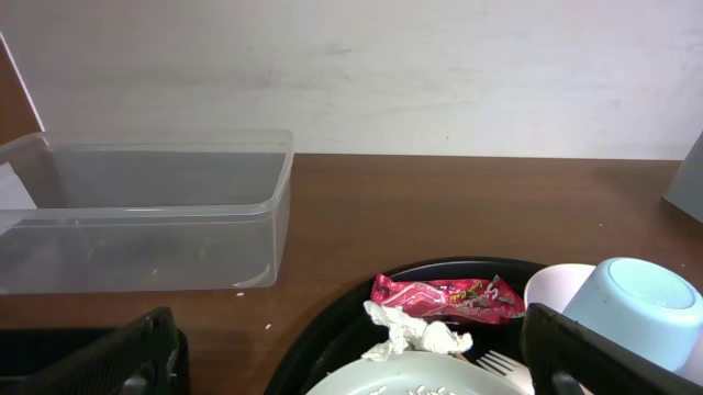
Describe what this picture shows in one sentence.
A brown table against a pale wall holds a clear plastic container and a black tray of used tableware, a wrapper and a crumpled tissue, with dark gripper fingers at the bottom edge.
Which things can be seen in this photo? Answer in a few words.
Plastic container, tray, wrapper, crumpled tissue, fork, plate, cups
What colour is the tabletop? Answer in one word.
Brown
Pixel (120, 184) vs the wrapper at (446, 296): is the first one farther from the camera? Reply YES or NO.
YES.
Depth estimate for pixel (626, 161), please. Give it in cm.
Approx. 62 cm.
